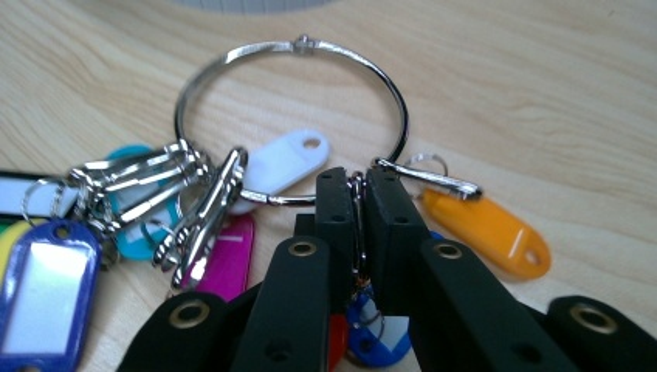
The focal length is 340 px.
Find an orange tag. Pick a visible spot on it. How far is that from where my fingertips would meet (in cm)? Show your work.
Where the fingertips would meet: at (354, 205), depth ≈ 11.2 cm
Orange tag: at (479, 222), depth ≈ 11.5 cm
Forward = object depth - fingertip depth = 11.5 - 11.2 = 0.3 cm
Right of the fingertips ≈ 4.3 cm
Down from the fingertips ≈ 0.6 cm
Total distance = sqrt(forward^2 + right^2 + down^2) = sqrt(0.3^2 + 4.3^2 + 0.6^2) = 4.4 cm
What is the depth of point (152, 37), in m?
0.155
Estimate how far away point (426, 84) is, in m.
0.152
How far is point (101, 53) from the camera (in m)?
0.149
